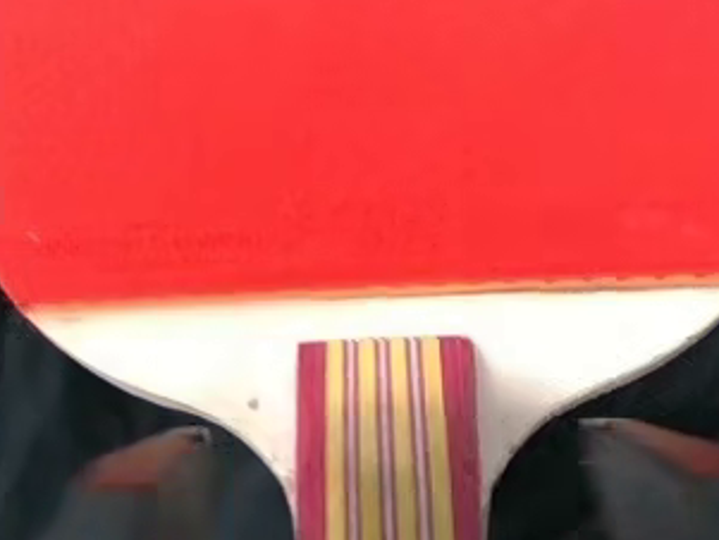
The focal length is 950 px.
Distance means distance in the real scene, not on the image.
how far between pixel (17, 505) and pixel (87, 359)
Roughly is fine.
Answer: about 41 mm
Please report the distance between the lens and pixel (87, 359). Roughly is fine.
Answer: about 140 mm
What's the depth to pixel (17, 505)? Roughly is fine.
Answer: about 161 mm
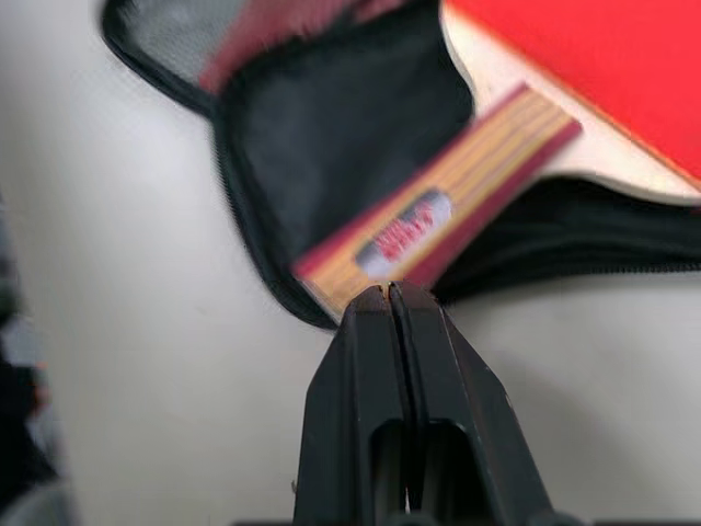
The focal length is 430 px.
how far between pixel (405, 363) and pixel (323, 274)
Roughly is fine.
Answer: about 58 mm
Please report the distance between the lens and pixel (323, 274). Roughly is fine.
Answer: about 122 mm
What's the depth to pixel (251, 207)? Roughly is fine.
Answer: about 159 mm
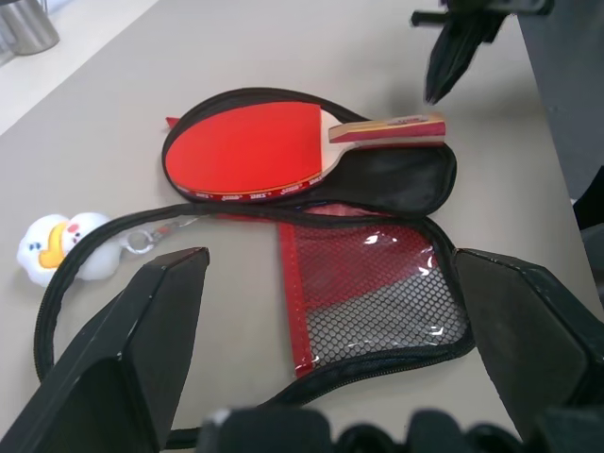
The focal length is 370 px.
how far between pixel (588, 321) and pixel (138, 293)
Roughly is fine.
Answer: about 80 mm
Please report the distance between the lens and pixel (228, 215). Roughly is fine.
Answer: about 270 mm
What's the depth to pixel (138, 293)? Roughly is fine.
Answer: about 69 mm
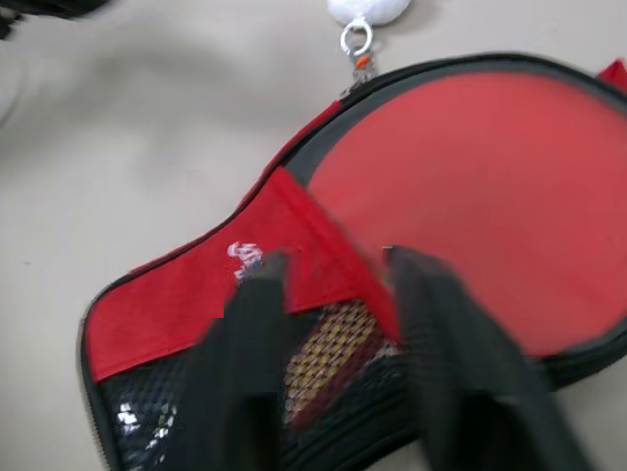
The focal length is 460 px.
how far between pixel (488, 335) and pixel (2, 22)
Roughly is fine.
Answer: about 253 mm
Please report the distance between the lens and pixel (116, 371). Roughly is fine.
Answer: about 178 mm
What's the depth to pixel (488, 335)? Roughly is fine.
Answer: about 72 mm
